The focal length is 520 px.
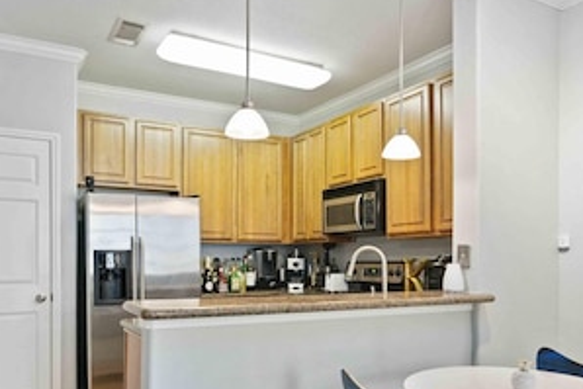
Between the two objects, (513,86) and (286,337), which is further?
(513,86)

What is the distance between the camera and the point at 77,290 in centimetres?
387

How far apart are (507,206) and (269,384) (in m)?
1.65

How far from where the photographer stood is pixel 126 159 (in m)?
4.44

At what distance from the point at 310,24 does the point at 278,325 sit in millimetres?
2179

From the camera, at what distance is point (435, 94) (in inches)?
139

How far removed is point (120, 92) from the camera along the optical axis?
15.5 feet

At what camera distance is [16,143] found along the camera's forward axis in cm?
370

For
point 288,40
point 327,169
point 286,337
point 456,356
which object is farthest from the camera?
point 327,169

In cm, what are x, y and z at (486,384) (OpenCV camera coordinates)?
(70, 69, 182)

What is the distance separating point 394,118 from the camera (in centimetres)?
397

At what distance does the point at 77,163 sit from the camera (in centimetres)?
409

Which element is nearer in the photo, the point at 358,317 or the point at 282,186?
the point at 358,317

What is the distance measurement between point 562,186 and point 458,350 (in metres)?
1.18

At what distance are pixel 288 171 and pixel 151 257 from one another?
5.76 ft

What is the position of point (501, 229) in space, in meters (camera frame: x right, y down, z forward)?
(1.12, 0.21, 2.82)

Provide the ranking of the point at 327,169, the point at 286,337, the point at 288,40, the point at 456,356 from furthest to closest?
the point at 327,169
the point at 288,40
the point at 456,356
the point at 286,337

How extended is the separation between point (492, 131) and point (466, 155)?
0.57ft

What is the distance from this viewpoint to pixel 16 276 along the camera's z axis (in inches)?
141

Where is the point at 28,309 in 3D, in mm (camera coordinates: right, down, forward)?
(-1871, 834, 3607)

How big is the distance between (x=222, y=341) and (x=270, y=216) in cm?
315

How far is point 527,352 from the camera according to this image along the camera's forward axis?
2830mm

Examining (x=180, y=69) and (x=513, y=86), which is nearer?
(x=513, y=86)
